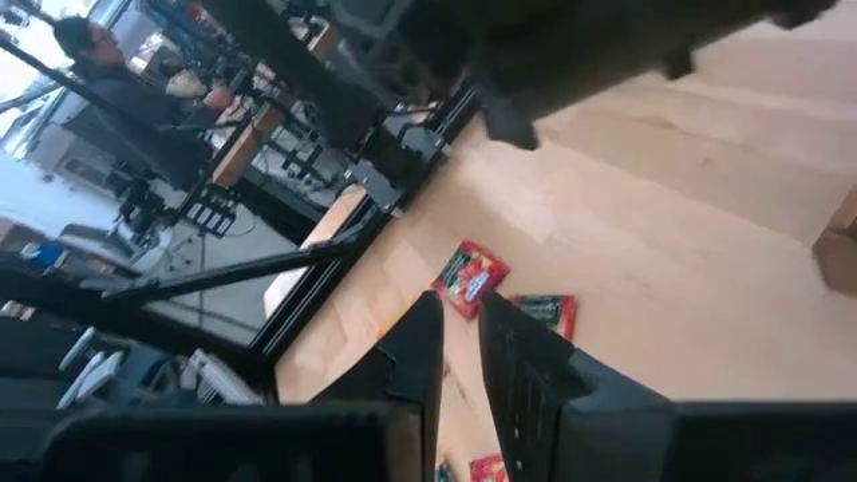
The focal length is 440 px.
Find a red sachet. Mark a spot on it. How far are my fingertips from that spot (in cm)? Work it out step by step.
Where the fingertips would meet: pixel (469, 312), depth ≈ 10.9 cm
Red sachet: pixel (474, 272), depth ≈ 43.6 cm
Ahead = object depth − fingertip depth = 43.6 − 10.9 = 32.7 cm
Right of the fingertips ≈ 3.7 cm
Down from the fingertips ≈ 1.5 cm
Straight-line distance = √(ahead² + right² + down²) = √(32.7² + 3.7² + 1.5²) = 32.9 cm
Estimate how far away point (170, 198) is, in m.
1.89
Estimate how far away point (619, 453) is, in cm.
4.7
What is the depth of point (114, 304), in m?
0.52
